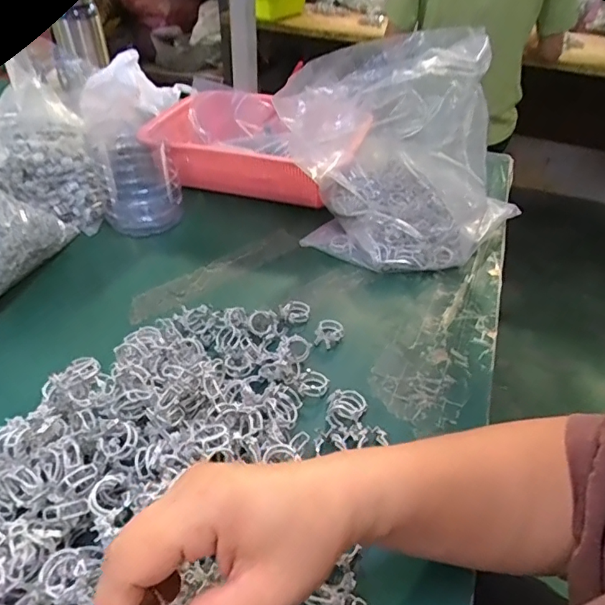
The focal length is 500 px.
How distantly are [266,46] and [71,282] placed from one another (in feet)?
4.86

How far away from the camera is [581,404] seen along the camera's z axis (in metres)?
1.45

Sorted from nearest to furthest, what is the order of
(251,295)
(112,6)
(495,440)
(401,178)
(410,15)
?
(495,440), (251,295), (401,178), (410,15), (112,6)

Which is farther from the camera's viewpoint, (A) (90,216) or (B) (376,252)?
(A) (90,216)

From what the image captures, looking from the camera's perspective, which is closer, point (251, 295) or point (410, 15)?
point (251, 295)

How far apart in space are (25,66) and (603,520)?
71.3 centimetres

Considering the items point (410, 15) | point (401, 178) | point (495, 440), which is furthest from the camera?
point (410, 15)

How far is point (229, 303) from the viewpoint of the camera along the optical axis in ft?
1.73

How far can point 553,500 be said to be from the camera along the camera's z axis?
10.80 inches

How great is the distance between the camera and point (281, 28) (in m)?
1.43

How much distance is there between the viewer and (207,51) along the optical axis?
182.0 cm

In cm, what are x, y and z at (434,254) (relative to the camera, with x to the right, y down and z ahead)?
(15.0, -5.5, 56.4)

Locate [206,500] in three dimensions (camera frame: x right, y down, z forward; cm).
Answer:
(-3.8, 7.9, 19.7)

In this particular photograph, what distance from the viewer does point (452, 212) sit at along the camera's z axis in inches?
23.51

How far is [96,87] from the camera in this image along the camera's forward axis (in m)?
0.68

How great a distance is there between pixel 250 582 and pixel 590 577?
0.19 metres

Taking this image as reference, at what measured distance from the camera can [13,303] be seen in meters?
0.52

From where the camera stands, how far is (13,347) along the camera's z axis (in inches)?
18.79

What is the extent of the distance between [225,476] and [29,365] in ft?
1.11

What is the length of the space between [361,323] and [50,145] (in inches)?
17.77

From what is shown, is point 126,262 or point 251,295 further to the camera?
point 126,262

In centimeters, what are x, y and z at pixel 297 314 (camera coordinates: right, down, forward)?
(-0.5, 1.2, 50.1)

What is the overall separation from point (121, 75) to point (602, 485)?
74.4 centimetres
